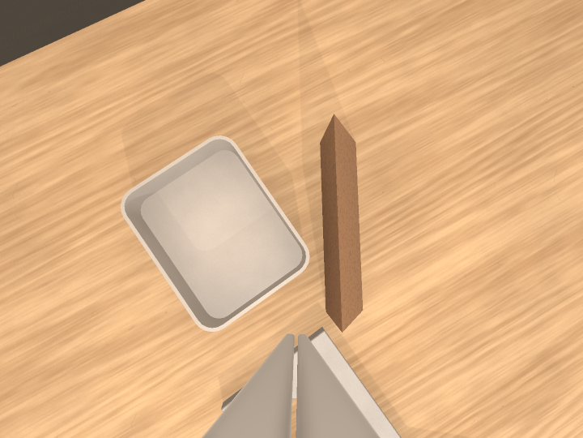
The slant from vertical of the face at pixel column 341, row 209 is 28 degrees.
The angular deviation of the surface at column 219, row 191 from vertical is 90 degrees.
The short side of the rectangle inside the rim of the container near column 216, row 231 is 0.07 m.
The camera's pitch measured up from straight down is 5 degrees.
